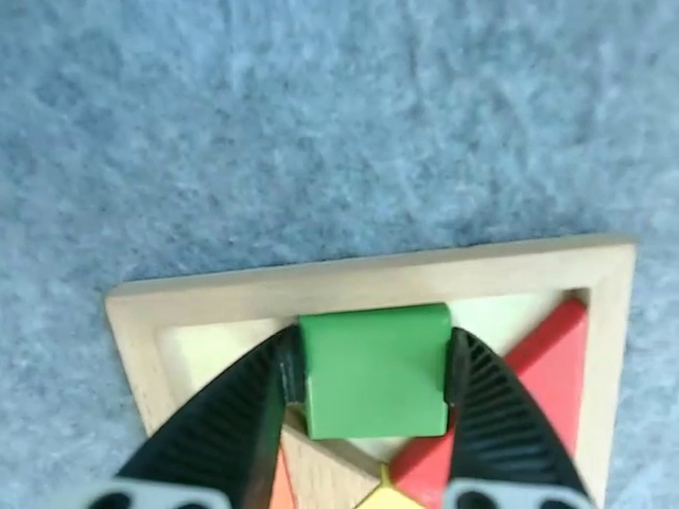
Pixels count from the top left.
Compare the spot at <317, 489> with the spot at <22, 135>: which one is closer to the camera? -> the spot at <22, 135>
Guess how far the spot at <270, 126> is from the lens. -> 9.2 cm
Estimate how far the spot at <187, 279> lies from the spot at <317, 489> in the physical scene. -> 6.6 cm
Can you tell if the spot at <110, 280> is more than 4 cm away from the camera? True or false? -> true
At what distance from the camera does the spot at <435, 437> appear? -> 12.2 cm
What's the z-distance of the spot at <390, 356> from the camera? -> 10.9 cm
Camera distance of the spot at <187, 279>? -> 10.6 cm
